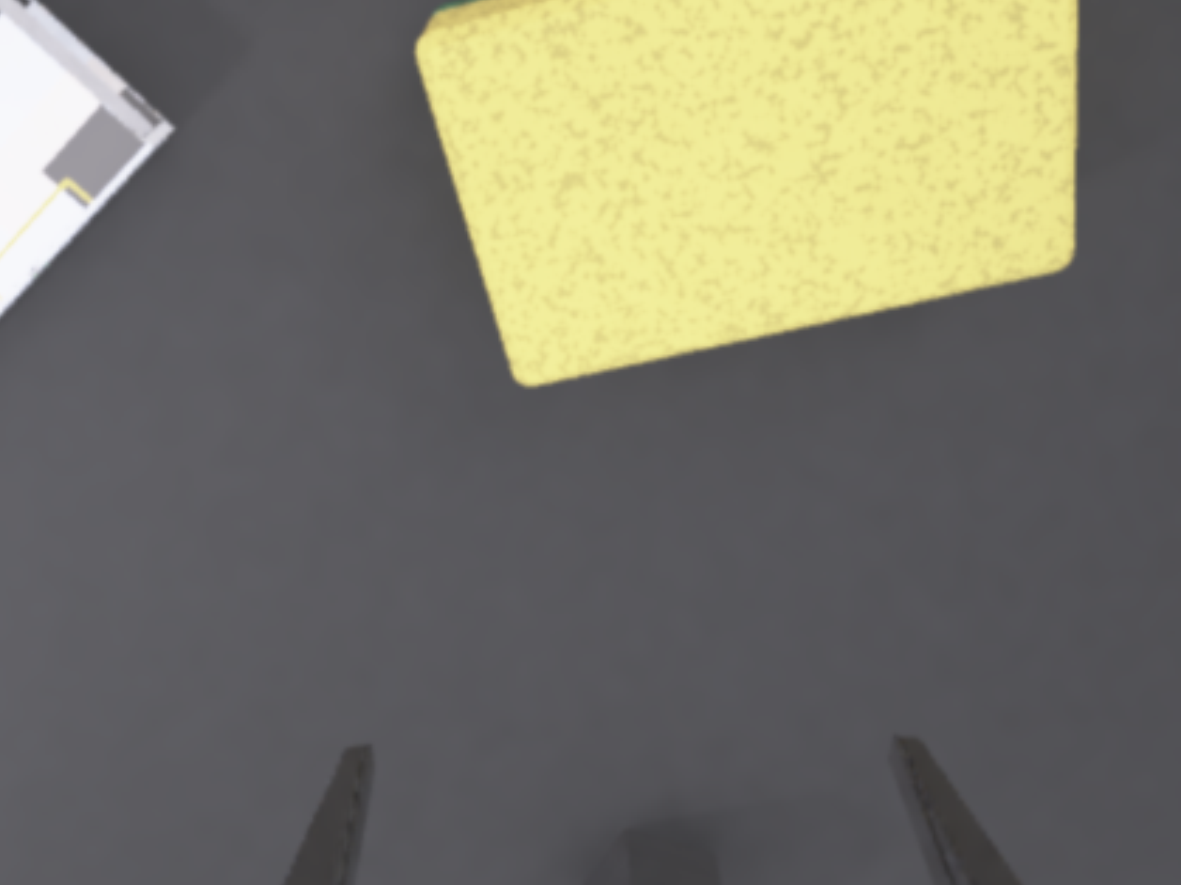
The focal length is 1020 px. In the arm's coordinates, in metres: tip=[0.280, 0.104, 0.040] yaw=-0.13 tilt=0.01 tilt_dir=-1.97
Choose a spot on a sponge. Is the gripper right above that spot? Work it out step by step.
Sponge: pixel (770, 119)
Where the gripper would land: (603, 444)
Error right in the picture ≈ 0.024 m
Error up in the picture ≈ 0.076 m
Picture right, in the arm's axes = (cos(yaw), sin(yaw)) = (cos(-0.13), sin(-0.13)) = (0.992, -0.130)
Picture up, in the arm's axes = (-sin(yaw), cos(yaw)) = (0.130, 0.992)
Move = error right * picture right + error up * picture up = 0.024 * (0.992, -0.130) + 0.076 * (0.130, 0.992) = (0.034, 0.072) m
New position = tip + move = (0.280, 0.104) + (0.034, 0.072) = (0.314, 0.176) m
Length of the move = sqrt(0.034^2 + 0.072^2) = 0.080 m
Lined up (within 0.02 m)? 0.080 >= 0.02, so no
